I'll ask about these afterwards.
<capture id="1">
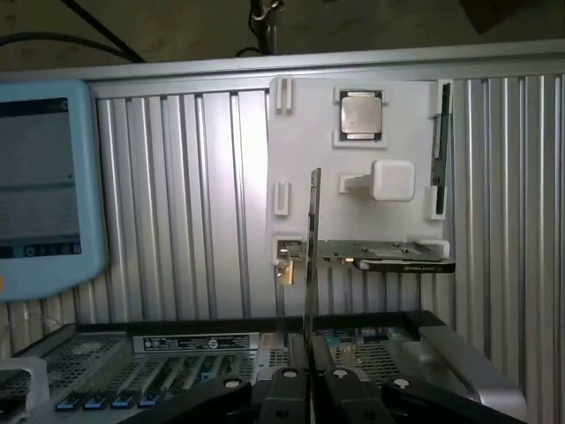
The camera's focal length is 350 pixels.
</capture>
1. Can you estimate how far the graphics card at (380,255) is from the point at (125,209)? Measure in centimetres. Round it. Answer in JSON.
{"estimate_cm": 28}
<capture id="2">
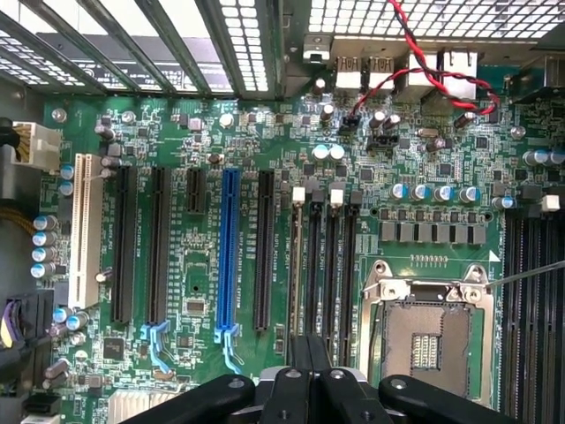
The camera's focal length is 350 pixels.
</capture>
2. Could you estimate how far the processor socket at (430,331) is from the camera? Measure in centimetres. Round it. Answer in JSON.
{"estimate_cm": 20}
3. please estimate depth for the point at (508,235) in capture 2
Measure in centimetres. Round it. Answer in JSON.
{"estimate_cm": 20}
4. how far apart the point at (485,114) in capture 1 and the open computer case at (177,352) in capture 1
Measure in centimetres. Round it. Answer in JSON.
{"estimate_cm": 43}
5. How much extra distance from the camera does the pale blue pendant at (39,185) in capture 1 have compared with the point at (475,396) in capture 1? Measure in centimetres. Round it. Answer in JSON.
{"estimate_cm": 12}
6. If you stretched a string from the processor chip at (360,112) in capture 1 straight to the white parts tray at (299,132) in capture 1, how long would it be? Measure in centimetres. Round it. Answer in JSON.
{"estimate_cm": 7}
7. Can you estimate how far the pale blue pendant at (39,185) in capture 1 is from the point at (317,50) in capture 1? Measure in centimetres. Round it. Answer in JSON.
{"estimate_cm": 107}
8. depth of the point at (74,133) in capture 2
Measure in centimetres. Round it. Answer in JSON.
{"estimate_cm": 21}
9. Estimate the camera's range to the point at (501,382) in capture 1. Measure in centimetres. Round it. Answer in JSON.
{"estimate_cm": 24}
